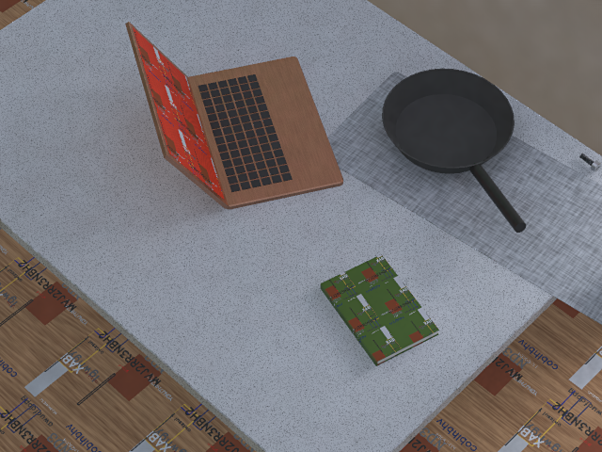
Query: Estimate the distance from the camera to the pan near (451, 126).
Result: around 266 cm
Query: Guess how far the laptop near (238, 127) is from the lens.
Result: around 264 cm
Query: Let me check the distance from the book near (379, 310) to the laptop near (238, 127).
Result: around 47 cm
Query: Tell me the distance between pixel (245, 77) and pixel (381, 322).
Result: around 60 cm
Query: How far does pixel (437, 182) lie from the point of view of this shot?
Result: around 258 cm
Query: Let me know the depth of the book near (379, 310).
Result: around 240 cm
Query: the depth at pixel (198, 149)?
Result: around 254 cm
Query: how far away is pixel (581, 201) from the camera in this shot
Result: around 256 cm
